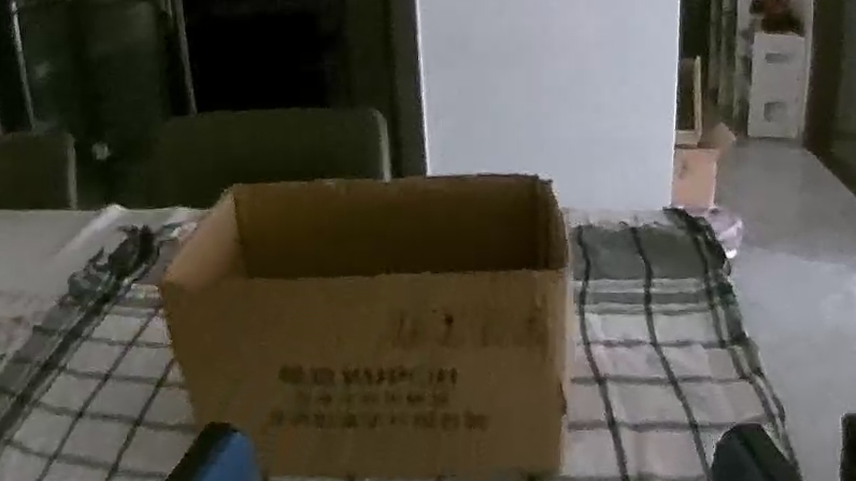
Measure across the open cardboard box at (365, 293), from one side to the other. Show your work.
Physical size ~ 20.4 cm
Edges: (365, 180), (365, 479)
Size in the image = 479 - 180 = 299 px
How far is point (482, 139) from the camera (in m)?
1.542
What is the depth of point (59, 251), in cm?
74.0
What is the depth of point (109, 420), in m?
0.446
